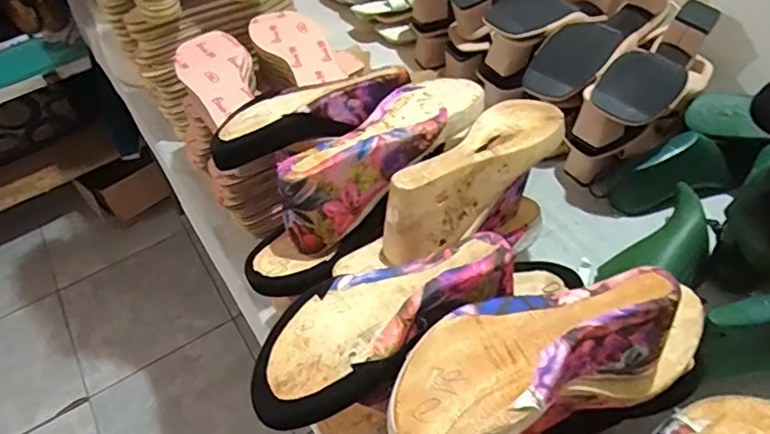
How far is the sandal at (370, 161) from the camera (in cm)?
54.2
